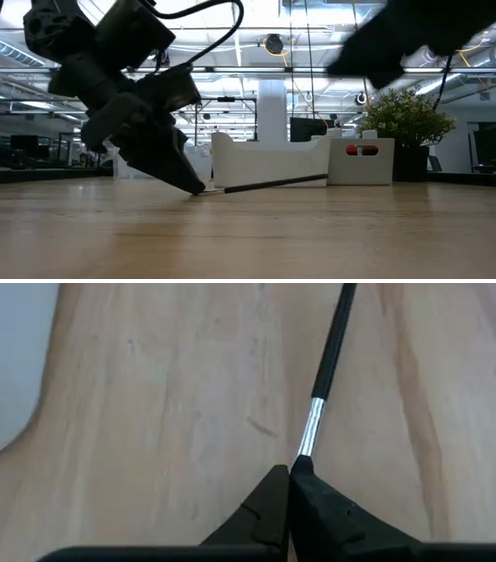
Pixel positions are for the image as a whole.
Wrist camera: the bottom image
[INFO] true distance the thin dark brush @ column 337, row 332 to the spot at column 410, row 354 (cm): 2.7
[INFO] true distance the spot at column 87, row 437 to the spot at column 368, row 429 (cm): 9.6
[INFO] true distance the spot at column 147, row 412 to the spot at column 60, row 377 (cm): 3.8
[INFO] true distance the spot at column 399, row 450 to the spot at column 83, row 441 (cm): 10.6
[INFO] camera depth of the spot at column 147, row 412 (cm): 11.4
[INFO] range to the spot at column 60, row 377 (cm): 12.1
[INFO] distance from camera to the spot at column 399, row 450 (cm): 10.3
